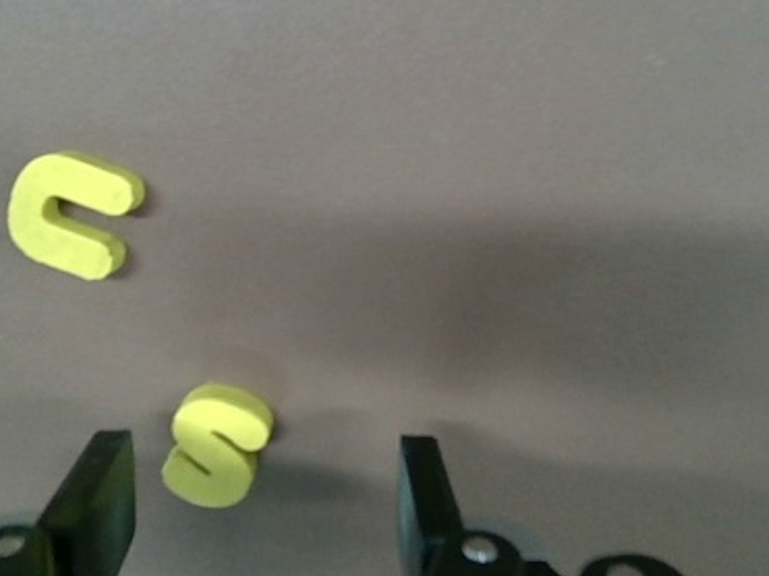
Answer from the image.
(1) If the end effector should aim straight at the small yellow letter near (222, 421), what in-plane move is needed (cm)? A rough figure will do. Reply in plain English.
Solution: 1 centimetre to the left and 1 centimetre up should do it.
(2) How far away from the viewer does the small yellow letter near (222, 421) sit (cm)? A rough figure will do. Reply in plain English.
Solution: 17 centimetres from the camera.
